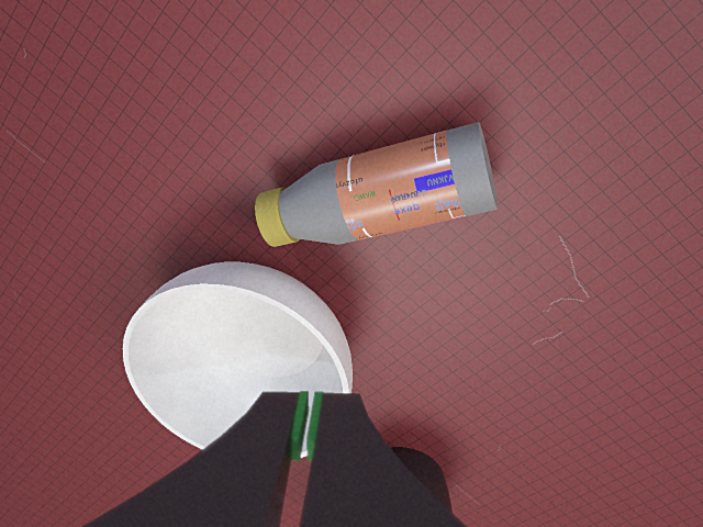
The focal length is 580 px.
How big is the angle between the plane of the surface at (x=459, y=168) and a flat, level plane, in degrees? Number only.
27
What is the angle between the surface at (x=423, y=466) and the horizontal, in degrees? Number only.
77
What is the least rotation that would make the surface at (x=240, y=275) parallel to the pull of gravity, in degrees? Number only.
5
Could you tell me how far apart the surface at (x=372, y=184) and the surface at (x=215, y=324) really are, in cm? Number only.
16.4
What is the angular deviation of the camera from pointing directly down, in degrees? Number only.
33
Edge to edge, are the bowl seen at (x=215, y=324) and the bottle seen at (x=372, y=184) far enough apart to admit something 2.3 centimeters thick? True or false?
False
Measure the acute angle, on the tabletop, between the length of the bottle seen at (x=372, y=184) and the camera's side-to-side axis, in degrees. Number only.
19
